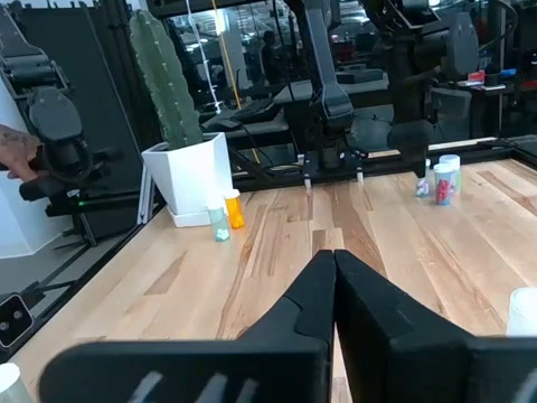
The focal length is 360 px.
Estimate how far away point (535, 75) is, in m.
2.08
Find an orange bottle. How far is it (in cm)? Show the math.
Position in the image: (232, 196)
Opposite edges: (230, 189), (238, 228)
Size in the image = sqrt((238 - 230)^2 + (228 - 189)^2) = 40 px
True size: about 6.5 cm
Distance from the camera = focal length * true size / size in the image = 360 * 6.5 / 40 = 58.5 cm
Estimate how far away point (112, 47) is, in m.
2.87
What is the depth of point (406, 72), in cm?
51.6
